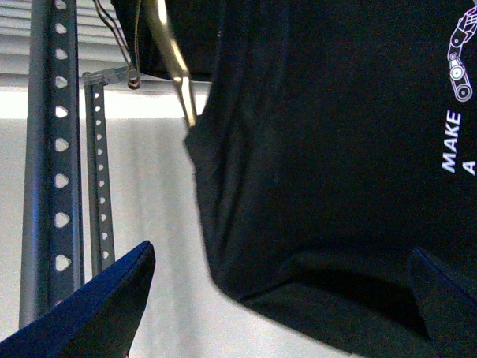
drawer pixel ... not visible
